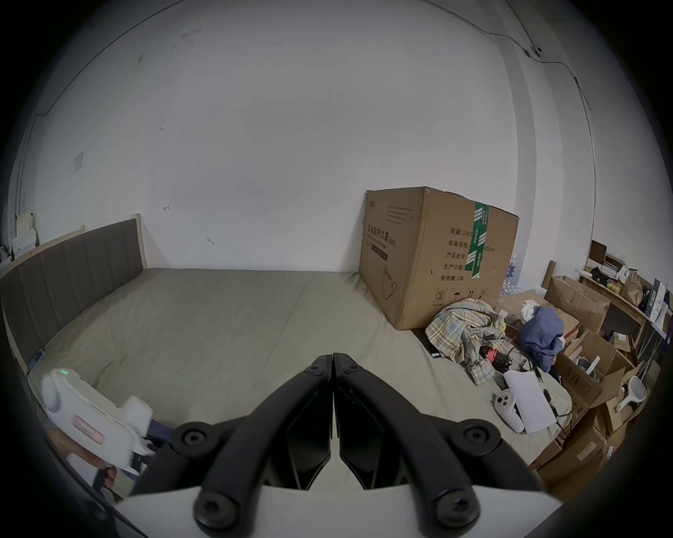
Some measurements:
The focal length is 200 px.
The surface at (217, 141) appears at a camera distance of 83.1cm.
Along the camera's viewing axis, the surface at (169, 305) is 63.0cm out.
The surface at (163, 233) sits 94.4cm from the camera.
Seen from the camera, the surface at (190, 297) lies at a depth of 72.6cm.
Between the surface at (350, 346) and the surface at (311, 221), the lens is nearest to the surface at (350, 346).
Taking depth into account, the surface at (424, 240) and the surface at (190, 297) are 95.3cm apart.
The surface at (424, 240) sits 56.7cm from the camera.
